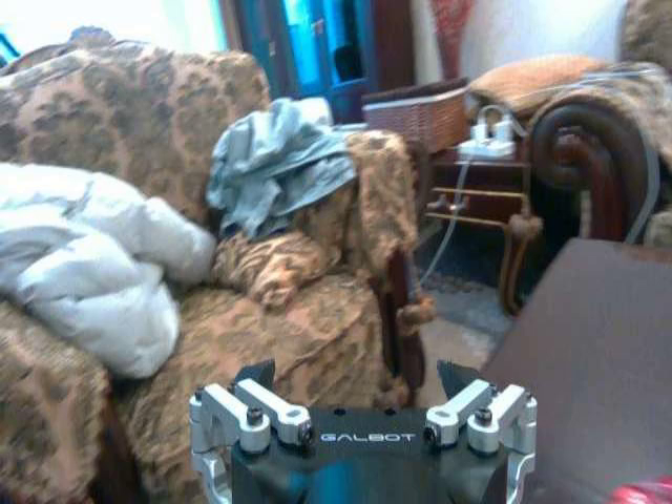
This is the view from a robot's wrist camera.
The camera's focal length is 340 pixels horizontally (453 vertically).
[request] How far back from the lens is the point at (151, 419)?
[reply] About 23.5 inches from the camera.
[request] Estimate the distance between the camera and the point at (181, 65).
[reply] Somewhere near 43.7 inches.
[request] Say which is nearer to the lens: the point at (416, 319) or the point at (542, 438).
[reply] The point at (542, 438), it seems.
